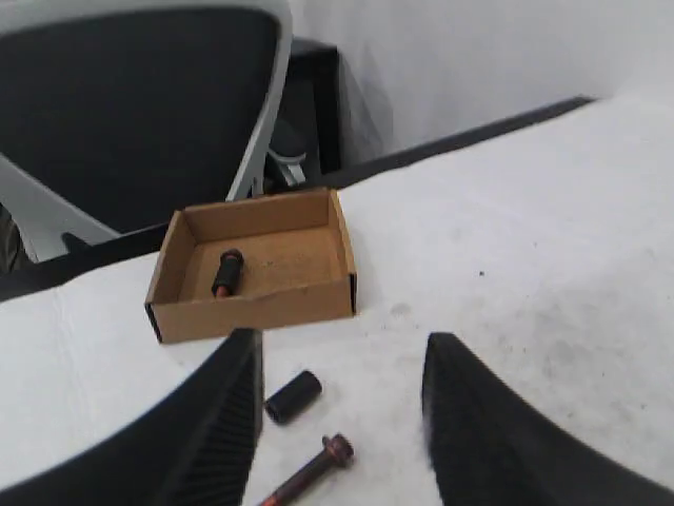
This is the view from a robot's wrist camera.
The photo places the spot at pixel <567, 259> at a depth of 0.439 m.
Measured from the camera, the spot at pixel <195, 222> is 0.510 m away.
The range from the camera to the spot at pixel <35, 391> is 0.360 m.
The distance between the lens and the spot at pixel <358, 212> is 0.550 m.
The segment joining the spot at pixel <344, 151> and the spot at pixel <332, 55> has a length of 0.292 m.
